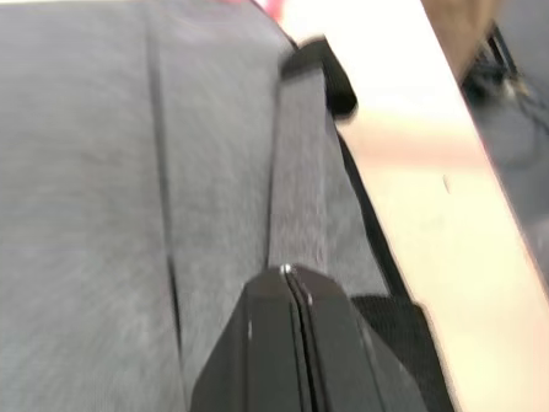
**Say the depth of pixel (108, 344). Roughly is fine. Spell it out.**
Ten centimetres

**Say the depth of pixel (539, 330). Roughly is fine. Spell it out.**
Nineteen centimetres

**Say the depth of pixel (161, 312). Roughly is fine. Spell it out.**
Ten centimetres

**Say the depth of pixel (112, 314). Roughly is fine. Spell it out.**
Ten centimetres

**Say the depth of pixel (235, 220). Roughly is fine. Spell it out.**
Thirteen centimetres

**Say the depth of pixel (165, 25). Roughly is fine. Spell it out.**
Twenty-five centimetres

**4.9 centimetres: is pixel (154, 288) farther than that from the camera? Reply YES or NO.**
YES

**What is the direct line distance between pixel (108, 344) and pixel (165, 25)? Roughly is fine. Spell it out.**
Nineteen centimetres

